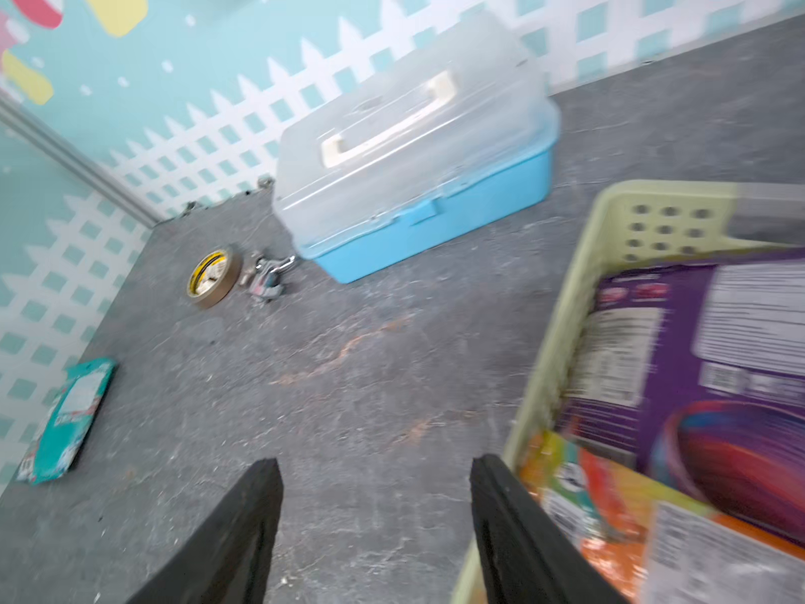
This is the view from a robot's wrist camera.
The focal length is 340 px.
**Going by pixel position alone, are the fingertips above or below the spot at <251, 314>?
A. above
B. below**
B

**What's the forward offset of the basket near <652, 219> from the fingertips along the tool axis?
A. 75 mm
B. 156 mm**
B

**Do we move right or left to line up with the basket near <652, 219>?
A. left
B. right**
B

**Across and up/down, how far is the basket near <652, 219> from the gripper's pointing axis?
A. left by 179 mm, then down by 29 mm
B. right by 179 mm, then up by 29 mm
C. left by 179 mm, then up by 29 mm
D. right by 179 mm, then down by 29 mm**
B

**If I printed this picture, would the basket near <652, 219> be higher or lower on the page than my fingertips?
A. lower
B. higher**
B

